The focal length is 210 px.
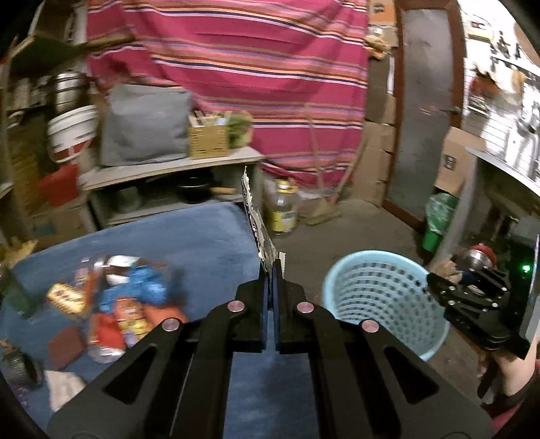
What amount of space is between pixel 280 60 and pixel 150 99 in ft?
2.645

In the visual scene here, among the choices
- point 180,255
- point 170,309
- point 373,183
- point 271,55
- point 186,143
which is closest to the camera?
point 170,309

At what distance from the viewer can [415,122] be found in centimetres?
115.0

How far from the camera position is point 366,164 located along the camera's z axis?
1607 mm

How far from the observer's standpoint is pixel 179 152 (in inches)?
30.88

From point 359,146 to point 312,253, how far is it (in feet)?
3.252

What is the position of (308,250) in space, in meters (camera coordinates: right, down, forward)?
(0.223, 0.207, 1.190)

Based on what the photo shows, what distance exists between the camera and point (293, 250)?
119.3 cm

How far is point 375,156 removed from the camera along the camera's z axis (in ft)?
5.067

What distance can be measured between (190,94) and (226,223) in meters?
0.612

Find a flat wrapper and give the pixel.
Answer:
(255, 216)

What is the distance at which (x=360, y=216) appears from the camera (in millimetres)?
1513

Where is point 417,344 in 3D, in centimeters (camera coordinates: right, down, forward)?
(29.9, 26.3, 28.0)

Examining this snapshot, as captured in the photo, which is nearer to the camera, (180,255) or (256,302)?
(256,302)

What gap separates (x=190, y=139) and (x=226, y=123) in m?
0.167

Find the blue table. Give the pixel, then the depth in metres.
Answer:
[189,236], 0.419 metres

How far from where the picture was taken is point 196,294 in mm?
298

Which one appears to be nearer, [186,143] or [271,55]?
[186,143]

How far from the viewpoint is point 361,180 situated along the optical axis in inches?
66.04
